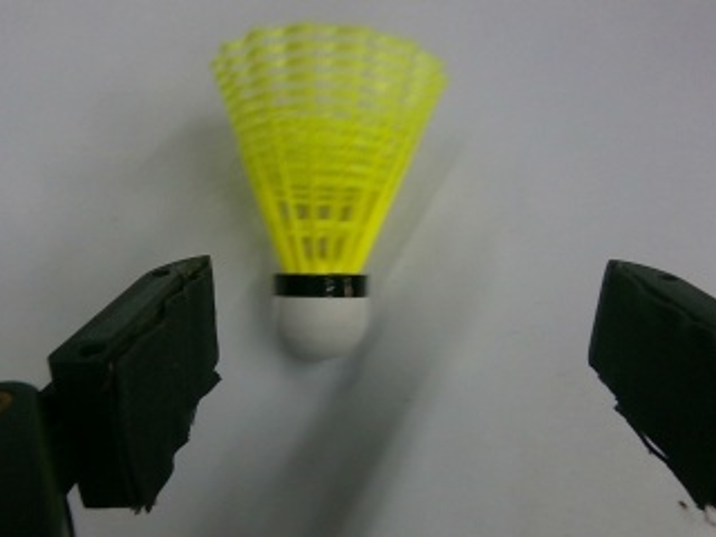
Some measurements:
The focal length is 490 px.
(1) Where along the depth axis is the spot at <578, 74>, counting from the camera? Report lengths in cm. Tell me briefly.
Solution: About 19.0 cm.
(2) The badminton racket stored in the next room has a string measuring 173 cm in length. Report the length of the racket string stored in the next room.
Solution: The racket string is 173 cm long.
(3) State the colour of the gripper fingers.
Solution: Black or very dark
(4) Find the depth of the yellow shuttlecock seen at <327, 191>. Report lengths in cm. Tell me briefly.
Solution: About 12.0 cm from the camera.
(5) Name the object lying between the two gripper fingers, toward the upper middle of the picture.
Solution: It is a badminton shuttlecock.
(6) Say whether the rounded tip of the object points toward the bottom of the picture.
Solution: Yes, the rounded tip points toward the bottom.
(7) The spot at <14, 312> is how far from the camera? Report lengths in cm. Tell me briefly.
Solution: Depth: 13.5 cm.
